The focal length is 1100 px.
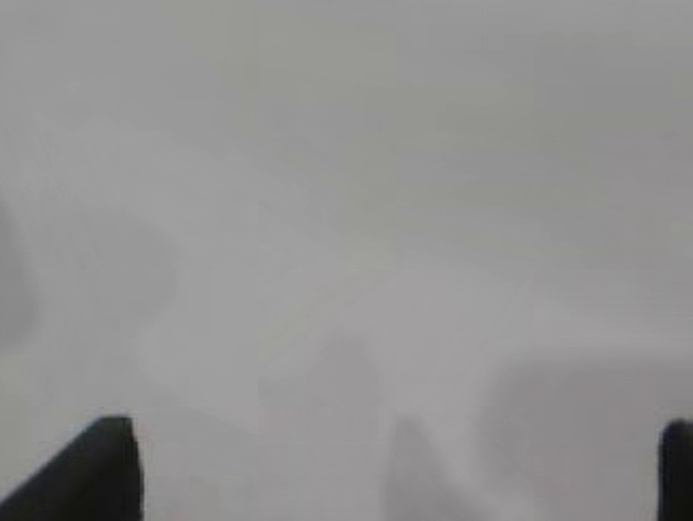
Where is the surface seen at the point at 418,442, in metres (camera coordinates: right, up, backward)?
(0.016, -0.040, -0.245)

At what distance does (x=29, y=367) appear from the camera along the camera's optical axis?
0.278m

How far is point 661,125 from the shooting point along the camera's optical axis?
24.9cm

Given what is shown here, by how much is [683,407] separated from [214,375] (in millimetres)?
107

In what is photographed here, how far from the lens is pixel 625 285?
242 millimetres

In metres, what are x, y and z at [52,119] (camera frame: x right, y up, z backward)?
(-0.078, 0.038, -0.298)

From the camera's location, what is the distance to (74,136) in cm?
29.4

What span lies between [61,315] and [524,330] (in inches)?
4.54

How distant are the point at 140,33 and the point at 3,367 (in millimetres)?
94

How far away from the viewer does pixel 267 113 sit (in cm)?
28.0

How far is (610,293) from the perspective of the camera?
242 millimetres

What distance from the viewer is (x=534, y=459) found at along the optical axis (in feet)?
0.777

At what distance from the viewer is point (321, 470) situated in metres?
0.249

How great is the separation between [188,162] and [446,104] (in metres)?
0.068

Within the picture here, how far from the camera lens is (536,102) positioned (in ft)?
0.852

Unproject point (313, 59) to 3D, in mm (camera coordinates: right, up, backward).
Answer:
(-9, 52, -281)

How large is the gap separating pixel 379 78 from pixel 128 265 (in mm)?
78

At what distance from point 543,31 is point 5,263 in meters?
0.148
